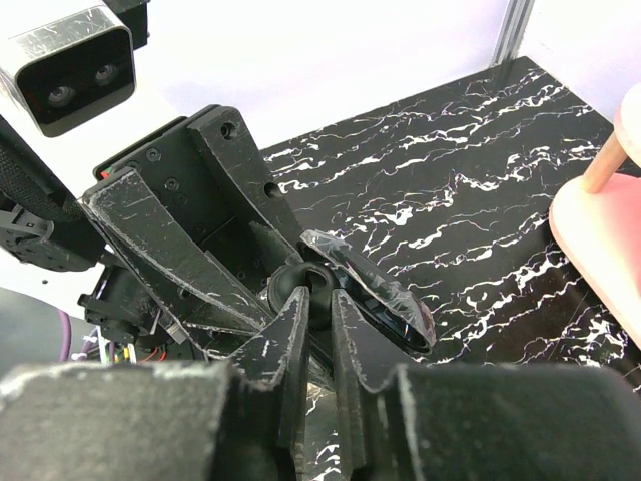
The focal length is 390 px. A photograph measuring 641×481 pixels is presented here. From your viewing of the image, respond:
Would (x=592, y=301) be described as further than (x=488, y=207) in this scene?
No

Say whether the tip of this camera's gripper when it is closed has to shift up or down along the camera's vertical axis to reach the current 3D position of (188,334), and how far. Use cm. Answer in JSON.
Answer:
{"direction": "down", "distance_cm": 2.5}

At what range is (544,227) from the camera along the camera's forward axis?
563 millimetres

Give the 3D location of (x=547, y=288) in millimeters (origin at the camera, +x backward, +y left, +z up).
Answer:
(-515, -295, -57)

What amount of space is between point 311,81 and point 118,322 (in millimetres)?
497

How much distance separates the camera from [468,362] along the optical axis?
474 millimetres

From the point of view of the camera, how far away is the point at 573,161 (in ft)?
2.043

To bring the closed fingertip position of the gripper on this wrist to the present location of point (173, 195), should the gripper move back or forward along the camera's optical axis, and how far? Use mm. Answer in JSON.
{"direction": "forward", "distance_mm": 25}

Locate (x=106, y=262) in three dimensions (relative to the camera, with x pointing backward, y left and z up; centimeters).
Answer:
(-40.3, 22.5, -1.8)

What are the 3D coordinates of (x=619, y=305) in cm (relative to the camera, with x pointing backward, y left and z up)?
(-46.7, -35.5, -7.3)

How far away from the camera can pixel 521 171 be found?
62.1 centimetres

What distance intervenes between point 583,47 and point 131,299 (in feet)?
2.589

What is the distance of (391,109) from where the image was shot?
0.722 meters

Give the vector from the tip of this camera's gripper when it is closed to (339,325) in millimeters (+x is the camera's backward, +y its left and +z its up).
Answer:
(36, -6, -4)

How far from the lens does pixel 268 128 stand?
709 millimetres

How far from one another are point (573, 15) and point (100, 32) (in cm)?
78.4

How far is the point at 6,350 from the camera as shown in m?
0.533

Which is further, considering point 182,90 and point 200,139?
point 182,90

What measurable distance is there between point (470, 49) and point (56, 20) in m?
0.802

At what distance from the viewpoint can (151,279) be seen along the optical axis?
0.170 meters

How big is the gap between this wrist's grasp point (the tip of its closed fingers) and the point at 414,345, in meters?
0.040

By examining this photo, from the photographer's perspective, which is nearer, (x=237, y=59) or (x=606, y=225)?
(x=606, y=225)

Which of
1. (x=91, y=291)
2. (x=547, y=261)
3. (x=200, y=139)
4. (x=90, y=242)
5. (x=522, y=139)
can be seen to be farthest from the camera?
(x=522, y=139)

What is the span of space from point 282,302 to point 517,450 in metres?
0.101

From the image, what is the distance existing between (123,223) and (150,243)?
12mm

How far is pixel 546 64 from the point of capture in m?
0.740

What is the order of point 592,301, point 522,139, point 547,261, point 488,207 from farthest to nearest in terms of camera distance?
point 522,139
point 488,207
point 547,261
point 592,301
